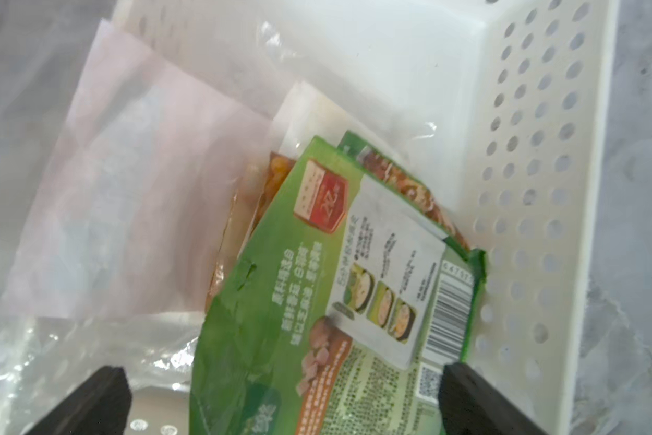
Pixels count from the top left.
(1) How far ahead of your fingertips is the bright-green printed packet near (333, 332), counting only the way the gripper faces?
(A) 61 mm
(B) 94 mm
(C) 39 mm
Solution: (C) 39 mm
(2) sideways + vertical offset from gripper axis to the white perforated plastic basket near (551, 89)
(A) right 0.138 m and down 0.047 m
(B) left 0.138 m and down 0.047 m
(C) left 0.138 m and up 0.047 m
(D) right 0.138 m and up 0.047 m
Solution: (D) right 0.138 m and up 0.047 m
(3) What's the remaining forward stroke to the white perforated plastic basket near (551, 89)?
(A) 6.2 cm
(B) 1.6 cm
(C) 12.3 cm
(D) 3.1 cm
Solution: (C) 12.3 cm
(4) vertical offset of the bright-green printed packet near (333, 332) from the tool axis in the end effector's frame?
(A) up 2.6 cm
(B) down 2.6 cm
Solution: (B) down 2.6 cm
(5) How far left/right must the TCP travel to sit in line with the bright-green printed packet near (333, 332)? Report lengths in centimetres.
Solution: right 1.9 cm
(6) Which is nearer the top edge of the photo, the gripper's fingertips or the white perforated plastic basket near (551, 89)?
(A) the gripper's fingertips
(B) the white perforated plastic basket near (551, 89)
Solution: (B) the white perforated plastic basket near (551, 89)
